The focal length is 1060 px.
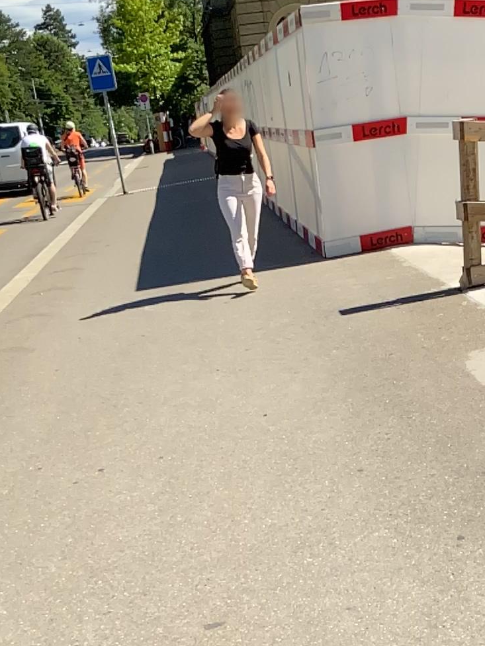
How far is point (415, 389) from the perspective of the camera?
15.6 ft

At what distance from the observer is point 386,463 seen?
392 centimetres

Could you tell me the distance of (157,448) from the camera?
447cm

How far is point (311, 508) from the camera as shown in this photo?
3610mm

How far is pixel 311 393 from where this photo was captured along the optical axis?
4917 millimetres

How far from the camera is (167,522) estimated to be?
3.67 metres
